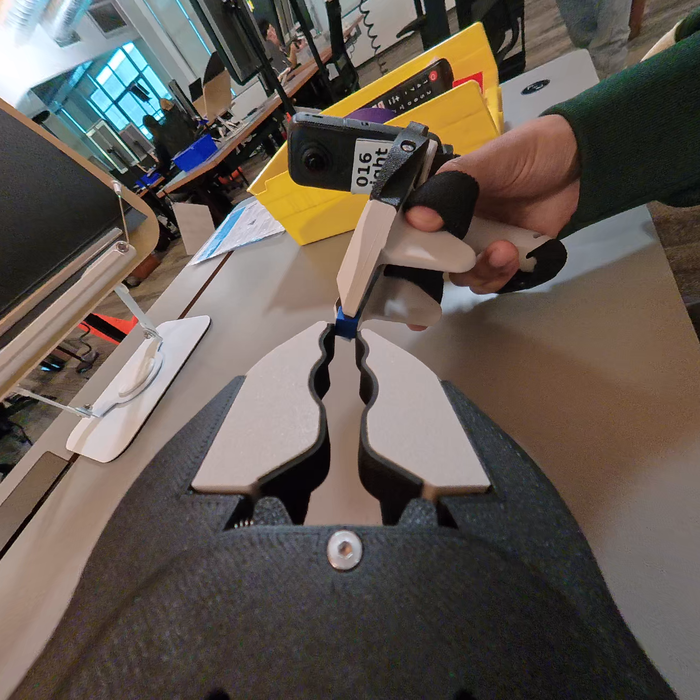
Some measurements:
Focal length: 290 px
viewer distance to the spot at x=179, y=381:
38.0 cm
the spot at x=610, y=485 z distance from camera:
13.8 cm
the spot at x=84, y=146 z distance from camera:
468.6 cm
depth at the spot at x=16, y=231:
28.1 cm
